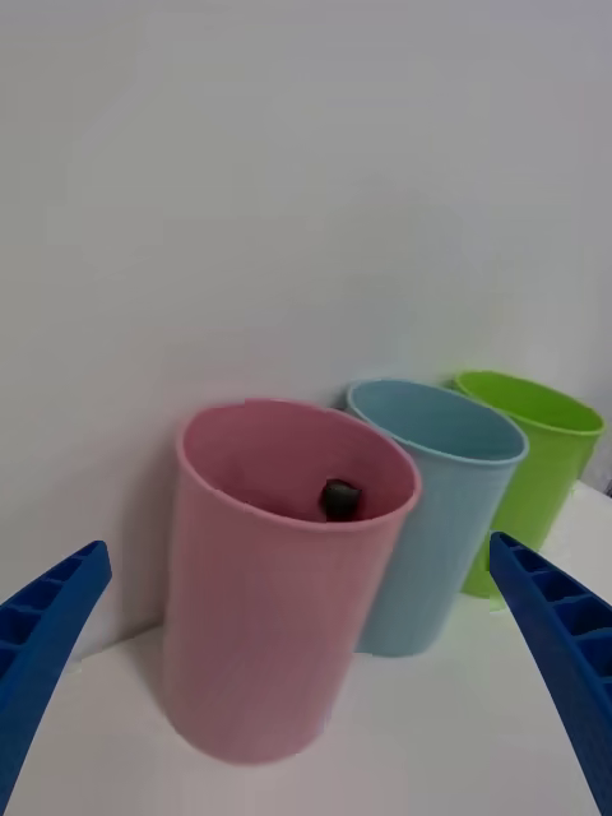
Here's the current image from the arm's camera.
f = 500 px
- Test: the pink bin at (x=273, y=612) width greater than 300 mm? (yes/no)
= no
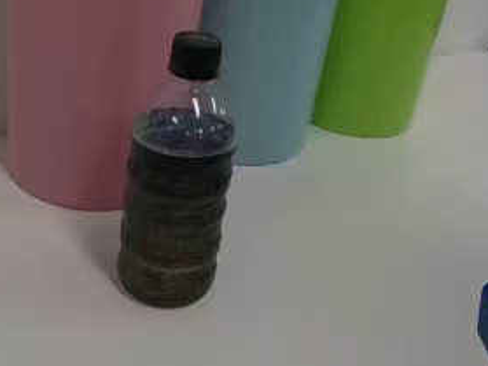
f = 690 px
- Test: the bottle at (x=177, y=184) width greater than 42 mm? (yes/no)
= yes
